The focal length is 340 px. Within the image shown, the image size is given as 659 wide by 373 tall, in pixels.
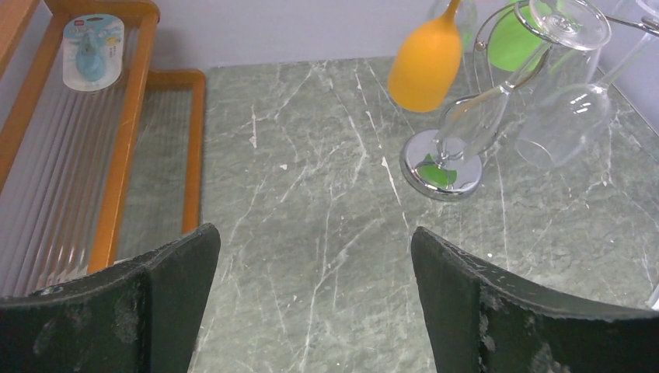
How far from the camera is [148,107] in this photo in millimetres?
612

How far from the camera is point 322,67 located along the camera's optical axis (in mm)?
716

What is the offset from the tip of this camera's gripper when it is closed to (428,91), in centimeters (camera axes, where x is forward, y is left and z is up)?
(26.3, -12.9, 13.7)

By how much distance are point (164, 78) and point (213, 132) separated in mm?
148

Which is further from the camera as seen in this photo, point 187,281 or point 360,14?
point 360,14

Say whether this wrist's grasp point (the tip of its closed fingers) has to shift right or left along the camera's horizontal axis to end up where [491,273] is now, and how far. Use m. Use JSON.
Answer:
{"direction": "right", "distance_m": 0.050}

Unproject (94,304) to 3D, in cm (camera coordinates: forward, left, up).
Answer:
(6.9, 4.9, -2.4)

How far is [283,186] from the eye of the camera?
557 mm

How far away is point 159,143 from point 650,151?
3.091 ft

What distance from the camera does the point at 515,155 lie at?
0.634 m

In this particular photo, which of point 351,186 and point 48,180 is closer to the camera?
point 48,180

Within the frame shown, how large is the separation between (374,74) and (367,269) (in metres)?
0.427

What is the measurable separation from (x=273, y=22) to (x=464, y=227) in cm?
51.3

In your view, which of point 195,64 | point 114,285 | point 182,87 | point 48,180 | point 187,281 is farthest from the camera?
point 195,64

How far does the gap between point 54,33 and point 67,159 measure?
0.635 ft

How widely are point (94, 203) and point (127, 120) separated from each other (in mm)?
143

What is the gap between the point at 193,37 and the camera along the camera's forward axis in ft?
2.094

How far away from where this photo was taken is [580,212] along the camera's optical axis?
22.74 inches

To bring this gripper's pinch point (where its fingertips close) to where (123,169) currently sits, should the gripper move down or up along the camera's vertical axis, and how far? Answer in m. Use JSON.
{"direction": "up", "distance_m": 0.039}

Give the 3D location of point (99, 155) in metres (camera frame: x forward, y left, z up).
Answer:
(0.490, 0.338, 0.049)

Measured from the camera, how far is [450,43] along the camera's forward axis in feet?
1.224

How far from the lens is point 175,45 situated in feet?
2.110

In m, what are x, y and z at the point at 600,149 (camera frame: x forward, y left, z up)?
(0.660, -0.541, 0.078)

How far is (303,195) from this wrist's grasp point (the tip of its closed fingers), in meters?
0.404

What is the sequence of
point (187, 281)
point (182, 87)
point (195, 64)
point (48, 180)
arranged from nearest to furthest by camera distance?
point (187, 281) < point (48, 180) < point (182, 87) < point (195, 64)

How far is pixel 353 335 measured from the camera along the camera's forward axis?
44.7 centimetres

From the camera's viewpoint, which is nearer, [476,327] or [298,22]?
[476,327]
